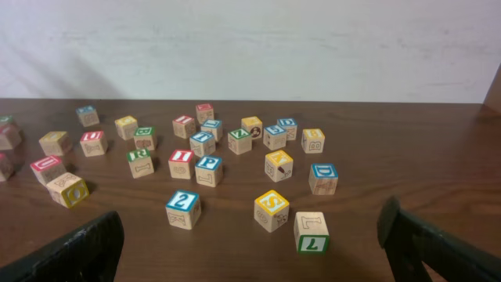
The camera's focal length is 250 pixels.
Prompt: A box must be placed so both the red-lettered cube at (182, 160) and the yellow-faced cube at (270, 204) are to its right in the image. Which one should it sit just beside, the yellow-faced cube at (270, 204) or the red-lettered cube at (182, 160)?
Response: the red-lettered cube

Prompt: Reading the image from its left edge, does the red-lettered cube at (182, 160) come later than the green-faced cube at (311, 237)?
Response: no

